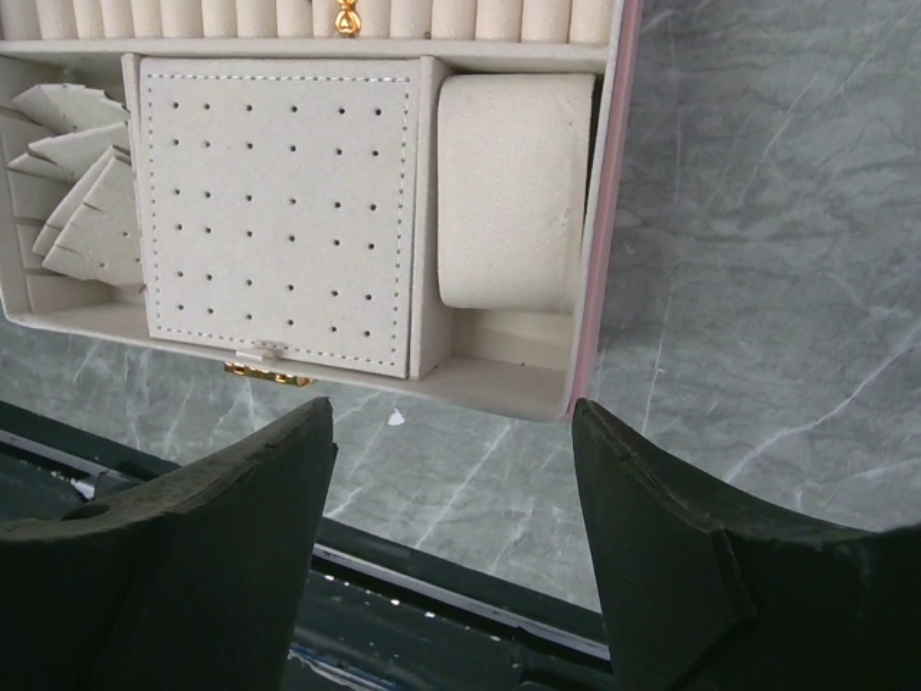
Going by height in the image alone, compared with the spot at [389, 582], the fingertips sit higher.
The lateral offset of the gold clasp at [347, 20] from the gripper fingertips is 3.3 cm to the left.
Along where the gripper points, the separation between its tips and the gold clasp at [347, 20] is 10.2 cm.
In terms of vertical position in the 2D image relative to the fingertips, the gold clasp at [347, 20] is further up.
